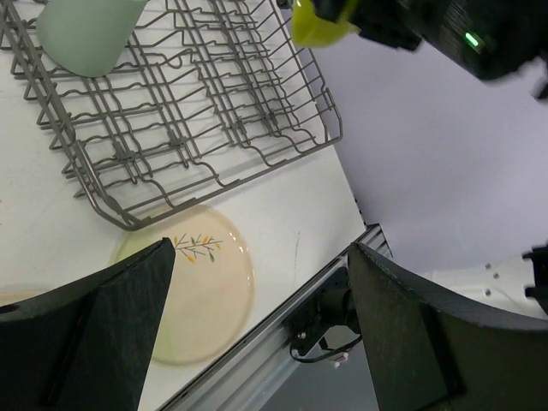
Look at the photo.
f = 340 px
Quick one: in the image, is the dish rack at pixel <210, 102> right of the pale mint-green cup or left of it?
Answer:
right
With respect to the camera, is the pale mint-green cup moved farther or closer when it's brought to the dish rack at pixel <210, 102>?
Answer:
farther
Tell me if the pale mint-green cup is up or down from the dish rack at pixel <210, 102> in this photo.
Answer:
up
